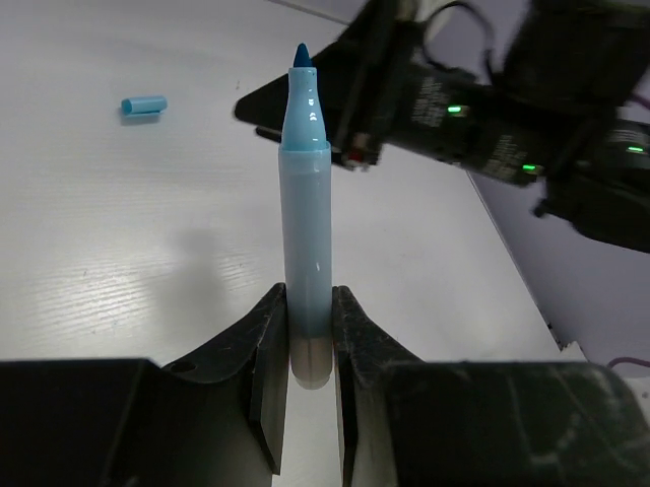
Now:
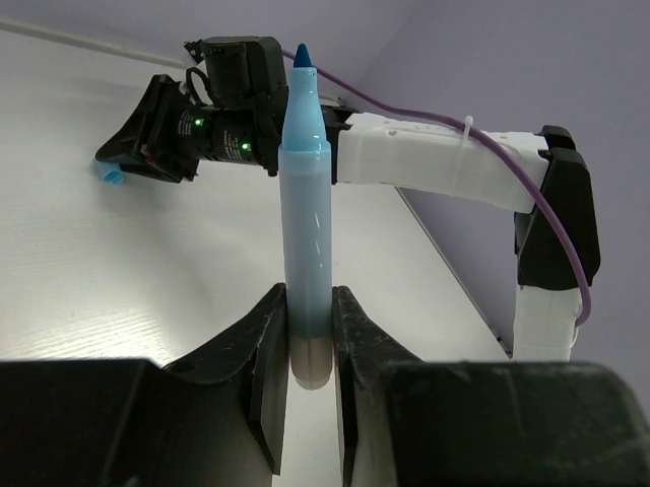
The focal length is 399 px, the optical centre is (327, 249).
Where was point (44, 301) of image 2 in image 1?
[53, 255]
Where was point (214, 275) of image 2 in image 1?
[248, 235]
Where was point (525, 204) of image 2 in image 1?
moved
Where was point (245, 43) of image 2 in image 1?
moved
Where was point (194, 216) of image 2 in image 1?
[229, 165]
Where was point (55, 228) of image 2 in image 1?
[69, 169]
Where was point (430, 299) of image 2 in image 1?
[480, 278]
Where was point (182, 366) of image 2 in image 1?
on the gripper
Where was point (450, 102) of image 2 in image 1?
hidden
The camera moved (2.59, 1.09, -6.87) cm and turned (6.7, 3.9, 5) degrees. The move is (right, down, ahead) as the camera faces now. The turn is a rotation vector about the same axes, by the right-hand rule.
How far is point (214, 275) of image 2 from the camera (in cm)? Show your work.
In image 1: (248, 235)
Lens distortion: small
Without the rotation = (248, 235) rotated by (-6.7, -3.9, -5) degrees = (220, 290)
Parallax in y = 290 - 275 = 15 px
Pixels from centre = 290 - 249 = 41 px
Depth = (focal length * move down - pixels from centre * move ahead) / parallax = (399 * 1.09 - 41 * (-6.87)) / 15 = (434.91 - (-281.67)) / 15 = 716.58 / 15 = 47.8 cm
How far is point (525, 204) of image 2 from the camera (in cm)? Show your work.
In image 1: it moved, so can't triangulate
Depth ~ 33.7 cm
